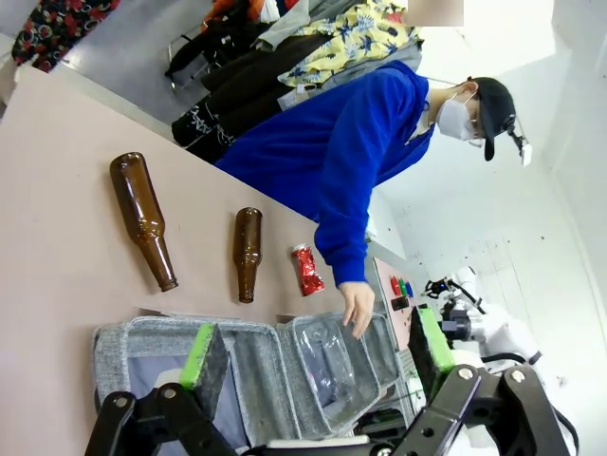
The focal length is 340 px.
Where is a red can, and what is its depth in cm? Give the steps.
Position in the image: (306, 270)
Edge pixels: (298, 245), (314, 293)
Size in pixels = √((314 − 298)² + (293 − 245)²) = 51 px
True size ≈ 12.4 cm
Distance = focal length × true size ÷ size in pixels = 340 × 12.4 ÷ 51 = 82.7 cm
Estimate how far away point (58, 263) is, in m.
0.32
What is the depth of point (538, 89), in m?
1.97
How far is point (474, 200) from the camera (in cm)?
340.0
